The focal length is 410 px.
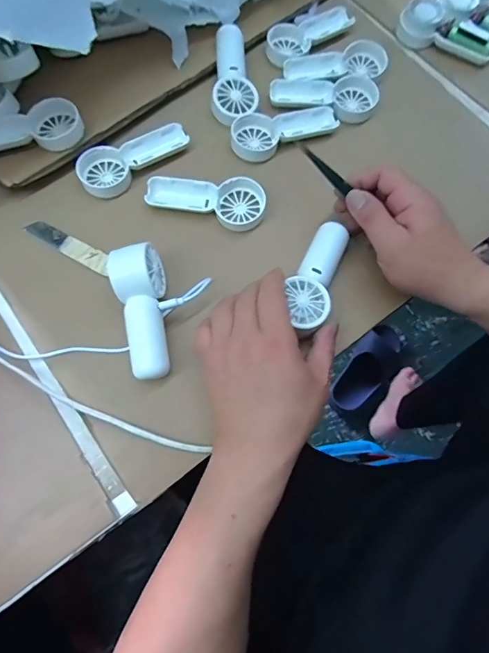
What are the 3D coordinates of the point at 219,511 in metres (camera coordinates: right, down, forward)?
(-0.017, 0.122, 0.270)

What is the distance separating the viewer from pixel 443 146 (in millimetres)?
464

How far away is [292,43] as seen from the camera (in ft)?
1.524

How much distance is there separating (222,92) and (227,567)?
1.380 ft

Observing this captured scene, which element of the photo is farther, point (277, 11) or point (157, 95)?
point (277, 11)

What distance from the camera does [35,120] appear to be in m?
0.387

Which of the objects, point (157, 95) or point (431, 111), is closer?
point (157, 95)

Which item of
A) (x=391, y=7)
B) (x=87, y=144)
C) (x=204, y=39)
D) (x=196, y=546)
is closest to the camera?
(x=196, y=546)

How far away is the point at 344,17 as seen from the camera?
0.468 m

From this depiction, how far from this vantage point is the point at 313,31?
461 mm

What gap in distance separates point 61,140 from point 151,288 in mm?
186

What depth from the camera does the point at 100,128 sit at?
40.5 centimetres

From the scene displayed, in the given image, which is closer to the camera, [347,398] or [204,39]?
[204,39]

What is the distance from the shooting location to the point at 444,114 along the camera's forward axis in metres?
0.461

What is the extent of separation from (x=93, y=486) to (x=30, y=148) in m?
0.311

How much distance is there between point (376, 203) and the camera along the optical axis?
34.5 centimetres

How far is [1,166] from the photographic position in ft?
1.234

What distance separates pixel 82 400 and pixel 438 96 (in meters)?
0.489

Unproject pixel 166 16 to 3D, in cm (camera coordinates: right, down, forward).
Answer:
(-7.9, -31.2, 41.5)

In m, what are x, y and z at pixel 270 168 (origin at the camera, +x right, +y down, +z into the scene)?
(0.026, -0.158, 0.414)

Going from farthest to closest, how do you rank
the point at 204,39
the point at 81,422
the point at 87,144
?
the point at 204,39
the point at 87,144
the point at 81,422

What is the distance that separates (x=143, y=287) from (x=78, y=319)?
78 mm

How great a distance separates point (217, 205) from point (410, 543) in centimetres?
32.5
